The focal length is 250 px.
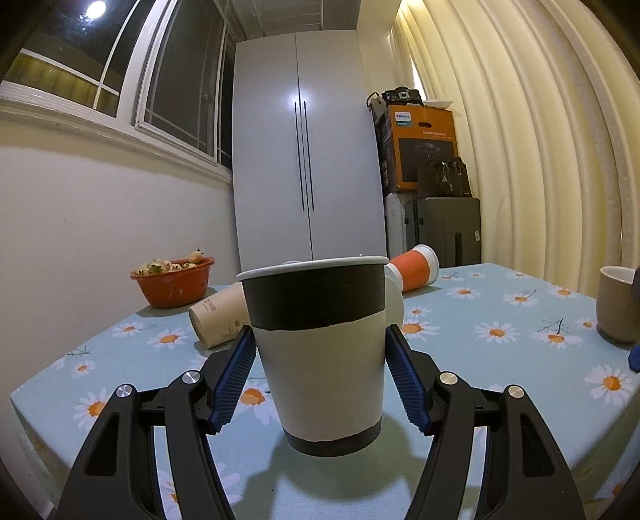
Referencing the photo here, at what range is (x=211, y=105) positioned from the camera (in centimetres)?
124.5

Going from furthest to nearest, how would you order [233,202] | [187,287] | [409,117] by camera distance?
[233,202]
[409,117]
[187,287]

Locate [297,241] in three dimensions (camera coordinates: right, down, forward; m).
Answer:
(-0.158, -0.171, 1.613)

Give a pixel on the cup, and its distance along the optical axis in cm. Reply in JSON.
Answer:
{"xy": [320, 352], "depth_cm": 8.8}

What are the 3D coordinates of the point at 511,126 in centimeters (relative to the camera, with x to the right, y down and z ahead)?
(84.2, -62.6, 71.3)

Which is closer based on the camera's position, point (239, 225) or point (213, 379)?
point (213, 379)

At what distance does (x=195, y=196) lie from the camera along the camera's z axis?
1.106 meters

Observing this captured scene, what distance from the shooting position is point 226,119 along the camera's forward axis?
4.774ft

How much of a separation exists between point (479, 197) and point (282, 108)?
137.7 centimetres

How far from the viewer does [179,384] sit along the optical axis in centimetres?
6.9

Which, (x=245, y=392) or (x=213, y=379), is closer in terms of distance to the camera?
(x=213, y=379)

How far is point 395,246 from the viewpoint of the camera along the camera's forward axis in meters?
1.535

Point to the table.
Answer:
(533, 363)

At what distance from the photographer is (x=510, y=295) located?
309 millimetres

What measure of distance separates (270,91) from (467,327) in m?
1.860

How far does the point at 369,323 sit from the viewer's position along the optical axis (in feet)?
0.310

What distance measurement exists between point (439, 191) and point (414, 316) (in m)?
1.045

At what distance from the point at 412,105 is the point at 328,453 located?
5.208ft

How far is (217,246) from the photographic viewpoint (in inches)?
53.58
